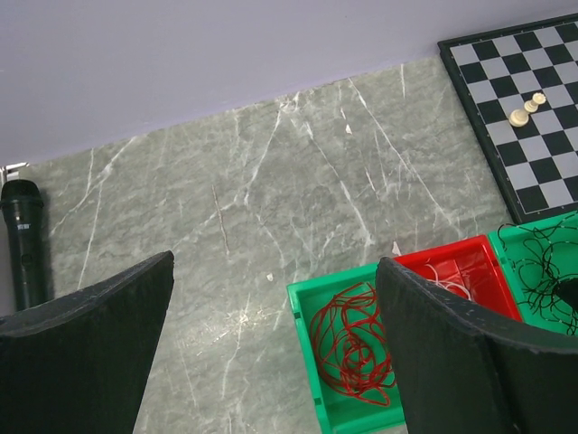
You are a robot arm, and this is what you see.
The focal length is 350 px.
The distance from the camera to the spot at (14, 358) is 6.3 cm.
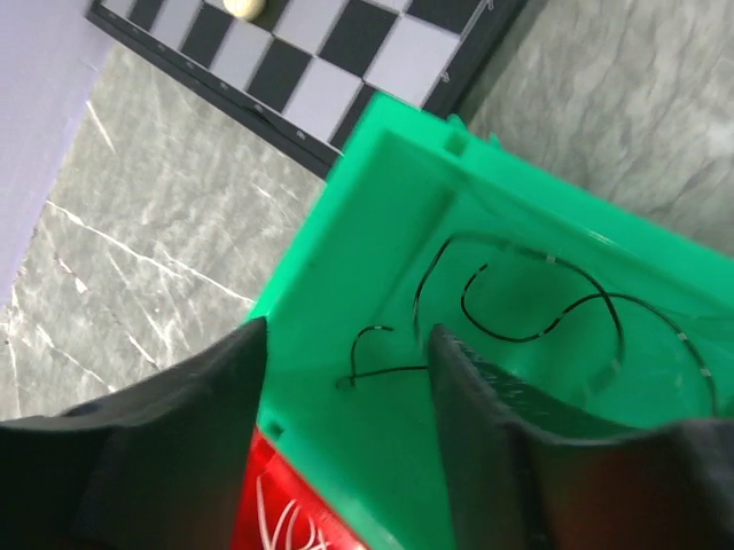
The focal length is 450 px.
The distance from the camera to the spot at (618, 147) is 18.5 cm.
